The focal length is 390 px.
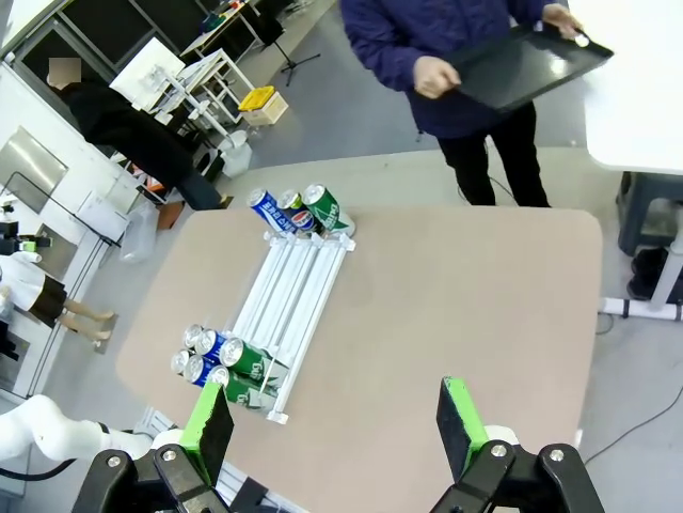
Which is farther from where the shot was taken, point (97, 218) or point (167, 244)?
point (97, 218)

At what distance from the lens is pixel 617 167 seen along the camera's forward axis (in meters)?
0.584

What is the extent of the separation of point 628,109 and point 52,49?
497.2cm

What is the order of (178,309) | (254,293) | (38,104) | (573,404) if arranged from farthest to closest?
(38,104) → (178,309) → (254,293) → (573,404)

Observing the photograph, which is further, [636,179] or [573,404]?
[636,179]

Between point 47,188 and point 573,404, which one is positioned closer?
point 573,404

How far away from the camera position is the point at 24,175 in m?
3.004

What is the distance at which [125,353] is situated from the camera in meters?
1.049

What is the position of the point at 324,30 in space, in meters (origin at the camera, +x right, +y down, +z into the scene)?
(-0.215, -2.847, 4.096)

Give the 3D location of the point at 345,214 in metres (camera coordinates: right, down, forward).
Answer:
(0.005, -0.107, 0.788)

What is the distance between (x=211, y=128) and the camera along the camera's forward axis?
3670 millimetres

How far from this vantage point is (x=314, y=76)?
3.450 m

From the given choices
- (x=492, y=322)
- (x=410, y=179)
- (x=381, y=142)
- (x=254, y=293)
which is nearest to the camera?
(x=492, y=322)

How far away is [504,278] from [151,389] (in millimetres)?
875

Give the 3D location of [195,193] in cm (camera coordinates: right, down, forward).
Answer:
(-108.3, -53.8, 270.1)

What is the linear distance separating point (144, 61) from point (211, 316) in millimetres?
2806

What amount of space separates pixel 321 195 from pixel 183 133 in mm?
3383

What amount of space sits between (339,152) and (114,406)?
2.527m

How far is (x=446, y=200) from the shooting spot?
1.893m

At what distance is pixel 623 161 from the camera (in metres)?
0.576

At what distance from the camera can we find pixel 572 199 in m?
1.526

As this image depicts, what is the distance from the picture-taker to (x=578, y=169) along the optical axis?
1.582m

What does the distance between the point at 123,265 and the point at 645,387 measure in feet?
13.711
